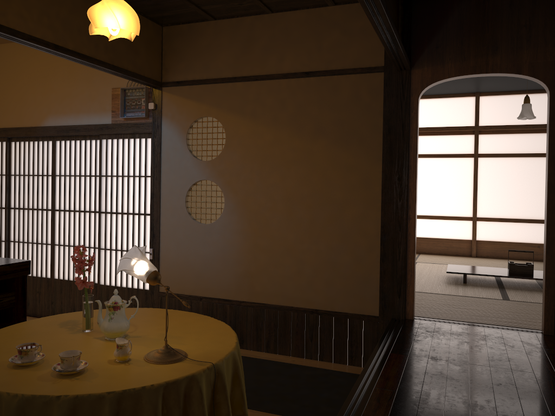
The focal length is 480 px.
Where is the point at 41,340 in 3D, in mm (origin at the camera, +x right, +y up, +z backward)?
(-1180, -735, -2402)

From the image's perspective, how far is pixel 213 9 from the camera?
424cm

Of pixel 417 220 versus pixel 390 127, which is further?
pixel 417 220

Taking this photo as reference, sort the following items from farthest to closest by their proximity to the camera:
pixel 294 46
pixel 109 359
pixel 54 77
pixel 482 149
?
1. pixel 482 149
2. pixel 54 77
3. pixel 294 46
4. pixel 109 359

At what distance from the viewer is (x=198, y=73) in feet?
14.9

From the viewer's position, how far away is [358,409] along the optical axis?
2274 millimetres

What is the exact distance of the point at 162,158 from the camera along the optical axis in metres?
4.70

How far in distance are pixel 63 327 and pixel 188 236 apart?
6.63 feet

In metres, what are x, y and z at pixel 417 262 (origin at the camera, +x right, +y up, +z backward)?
(2.00, -0.99, -6.89)

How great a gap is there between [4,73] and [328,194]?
4030 millimetres

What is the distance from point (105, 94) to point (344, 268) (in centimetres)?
300

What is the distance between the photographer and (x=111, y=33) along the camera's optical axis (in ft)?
7.94

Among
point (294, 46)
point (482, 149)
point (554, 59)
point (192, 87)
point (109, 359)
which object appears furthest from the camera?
point (482, 149)

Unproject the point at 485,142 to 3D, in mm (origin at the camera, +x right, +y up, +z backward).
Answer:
(4958, 1226, -11460)

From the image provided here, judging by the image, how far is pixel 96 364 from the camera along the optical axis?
6.90 feet

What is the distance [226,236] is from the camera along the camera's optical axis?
14.6 feet

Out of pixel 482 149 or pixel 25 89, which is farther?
pixel 482 149

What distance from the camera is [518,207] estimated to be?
441 inches

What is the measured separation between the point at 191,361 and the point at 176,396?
0.22 meters

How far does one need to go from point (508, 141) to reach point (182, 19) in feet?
30.5

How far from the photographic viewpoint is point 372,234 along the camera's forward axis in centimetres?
396

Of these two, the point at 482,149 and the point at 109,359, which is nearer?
the point at 109,359

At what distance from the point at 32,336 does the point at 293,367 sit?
7.05 feet
